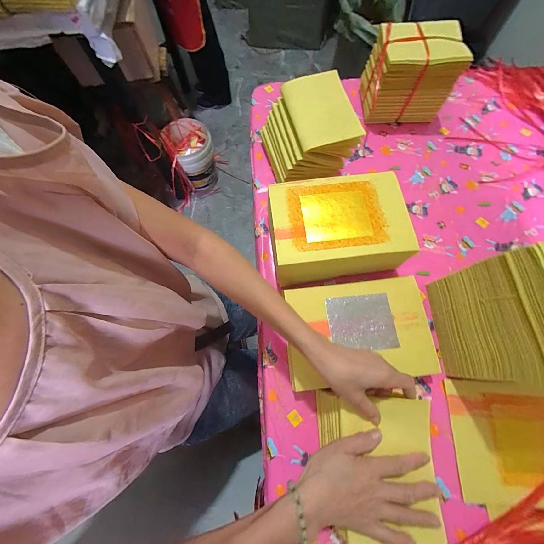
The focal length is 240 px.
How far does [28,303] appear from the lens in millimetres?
157

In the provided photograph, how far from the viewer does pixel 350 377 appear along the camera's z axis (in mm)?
299

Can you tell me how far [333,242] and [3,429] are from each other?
1.252 ft

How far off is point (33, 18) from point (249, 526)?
1.157 metres

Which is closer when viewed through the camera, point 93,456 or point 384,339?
point 93,456

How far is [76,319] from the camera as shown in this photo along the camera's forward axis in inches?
7.36

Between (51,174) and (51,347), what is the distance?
11.7 cm

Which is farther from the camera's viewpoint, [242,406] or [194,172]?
[194,172]

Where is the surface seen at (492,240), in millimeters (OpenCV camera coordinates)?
(437, -63, 480)

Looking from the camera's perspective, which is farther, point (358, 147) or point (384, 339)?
point (358, 147)

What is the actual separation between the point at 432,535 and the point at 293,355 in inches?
10.14

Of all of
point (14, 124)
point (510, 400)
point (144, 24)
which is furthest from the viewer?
point (144, 24)

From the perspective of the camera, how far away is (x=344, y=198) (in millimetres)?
413

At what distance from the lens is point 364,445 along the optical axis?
306 mm

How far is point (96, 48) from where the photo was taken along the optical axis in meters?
0.688

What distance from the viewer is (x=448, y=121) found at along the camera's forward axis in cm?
57.6

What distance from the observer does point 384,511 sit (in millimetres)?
287

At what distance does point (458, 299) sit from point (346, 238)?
200mm

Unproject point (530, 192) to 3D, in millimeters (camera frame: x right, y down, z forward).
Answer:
(550, -170, 515)

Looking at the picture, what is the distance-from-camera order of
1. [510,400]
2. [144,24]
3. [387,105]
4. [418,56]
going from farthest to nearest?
1. [144,24]
2. [387,105]
3. [418,56]
4. [510,400]

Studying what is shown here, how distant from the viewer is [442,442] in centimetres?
37.5

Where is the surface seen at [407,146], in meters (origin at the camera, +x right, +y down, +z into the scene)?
(0.310, -0.286, 0.553)

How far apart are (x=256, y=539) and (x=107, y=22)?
1391mm
